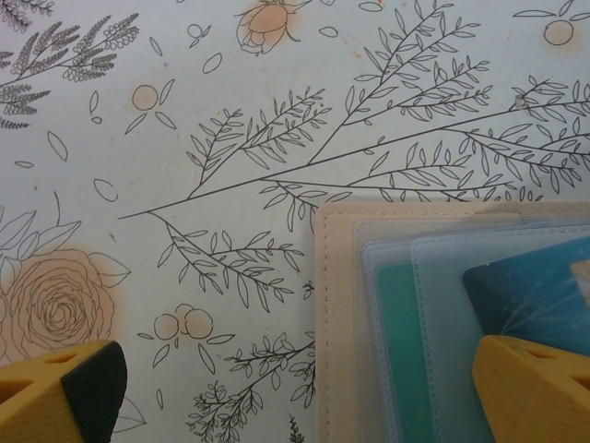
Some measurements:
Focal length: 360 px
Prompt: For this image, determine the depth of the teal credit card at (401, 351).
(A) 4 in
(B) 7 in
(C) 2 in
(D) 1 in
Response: (A) 4 in

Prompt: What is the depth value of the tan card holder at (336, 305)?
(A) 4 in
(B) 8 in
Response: (A) 4 in

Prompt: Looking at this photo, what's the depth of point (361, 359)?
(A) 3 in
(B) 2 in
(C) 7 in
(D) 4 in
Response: (D) 4 in

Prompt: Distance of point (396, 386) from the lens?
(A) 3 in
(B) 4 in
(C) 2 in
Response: (B) 4 in

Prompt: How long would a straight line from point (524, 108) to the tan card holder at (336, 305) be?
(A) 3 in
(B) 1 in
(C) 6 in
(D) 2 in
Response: (A) 3 in

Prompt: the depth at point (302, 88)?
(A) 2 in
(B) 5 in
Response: (B) 5 in

